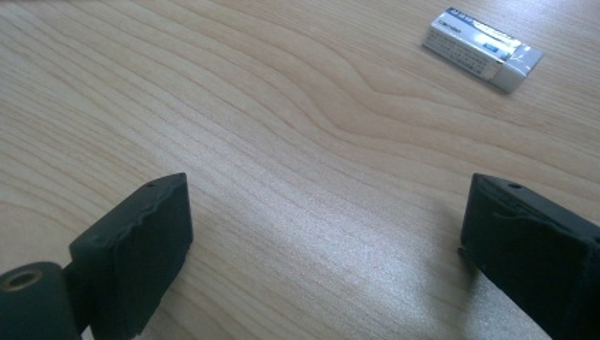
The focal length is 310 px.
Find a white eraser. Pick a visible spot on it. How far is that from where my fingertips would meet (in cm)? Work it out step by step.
Where the fingertips would meet: at (323, 187), depth ≈ 11.2 cm
White eraser: at (471, 44), depth ≈ 12.5 cm
Forward = object depth − fingertip depth = 12.5 − 11.2 = 1.3 cm
Right of the fingertips ≈ 6.2 cm
Down from the fingertips ≈ -5.8 cm
Distance = √(forward² + right² + down²) = √(1.3² + 6.2² + (-5.8)²) = 8.6 cm
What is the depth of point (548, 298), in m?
0.062
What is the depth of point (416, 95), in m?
0.127
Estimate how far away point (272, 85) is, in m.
0.129
